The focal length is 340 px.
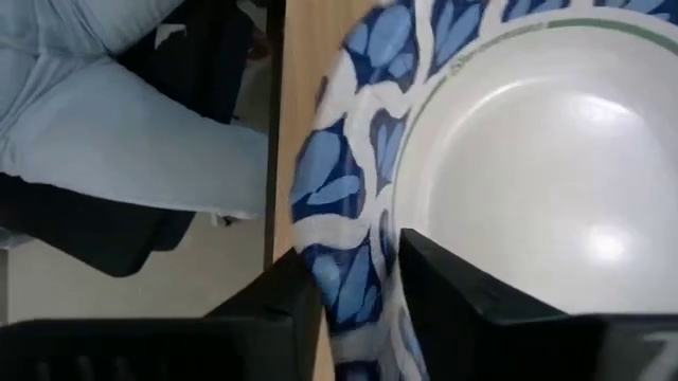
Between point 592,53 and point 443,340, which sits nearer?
point 443,340

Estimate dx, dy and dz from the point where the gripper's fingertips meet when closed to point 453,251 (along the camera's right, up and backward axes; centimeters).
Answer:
(3.1, -0.4, -1.5)

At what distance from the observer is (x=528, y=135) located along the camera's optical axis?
0.126 m

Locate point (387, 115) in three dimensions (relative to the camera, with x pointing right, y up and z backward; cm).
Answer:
(1.3, 2.0, -9.3)

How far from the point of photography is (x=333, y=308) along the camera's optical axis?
7.9 cm

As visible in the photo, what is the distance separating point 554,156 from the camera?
0.129 m

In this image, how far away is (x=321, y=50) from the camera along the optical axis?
0.162 m

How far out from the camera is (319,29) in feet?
0.530

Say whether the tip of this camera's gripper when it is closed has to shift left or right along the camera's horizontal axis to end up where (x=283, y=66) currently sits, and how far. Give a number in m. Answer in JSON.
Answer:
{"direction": "left", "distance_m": 0.037}

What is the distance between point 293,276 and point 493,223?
84 millimetres

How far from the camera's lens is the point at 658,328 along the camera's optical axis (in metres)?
0.035

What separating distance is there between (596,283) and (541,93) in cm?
7.5

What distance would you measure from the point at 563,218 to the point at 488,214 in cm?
3.3

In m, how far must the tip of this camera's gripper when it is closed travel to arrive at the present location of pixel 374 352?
0.032

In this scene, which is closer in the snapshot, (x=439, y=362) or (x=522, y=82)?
(x=439, y=362)

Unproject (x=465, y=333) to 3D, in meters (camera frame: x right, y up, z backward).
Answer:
(0.024, -0.027, -0.064)

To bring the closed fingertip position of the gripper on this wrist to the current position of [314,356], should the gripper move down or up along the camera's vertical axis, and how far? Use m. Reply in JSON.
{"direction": "down", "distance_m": 0.023}

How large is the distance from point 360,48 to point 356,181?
32mm

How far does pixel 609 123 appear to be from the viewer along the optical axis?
12.7 cm

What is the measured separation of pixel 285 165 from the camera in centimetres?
17.1

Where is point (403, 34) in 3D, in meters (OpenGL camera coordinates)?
(0.016, 0.038, -0.084)

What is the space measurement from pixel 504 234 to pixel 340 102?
0.085 metres

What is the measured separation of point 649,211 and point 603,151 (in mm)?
28

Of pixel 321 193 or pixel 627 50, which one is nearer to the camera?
pixel 321 193

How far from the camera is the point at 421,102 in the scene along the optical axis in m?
0.107
